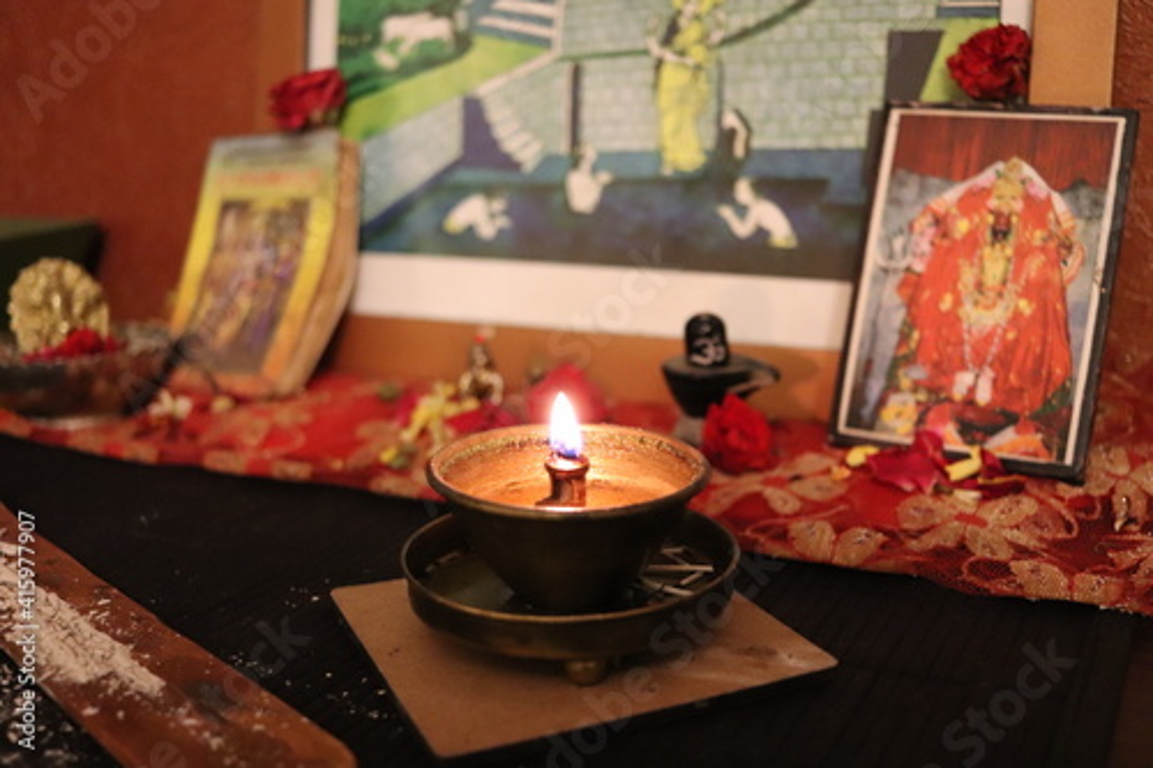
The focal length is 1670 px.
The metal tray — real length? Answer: It's about 11.3 cm long.
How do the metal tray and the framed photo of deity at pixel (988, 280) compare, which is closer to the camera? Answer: That's the metal tray.
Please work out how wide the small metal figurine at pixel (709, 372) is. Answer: Around 5.9 cm, I'd say.
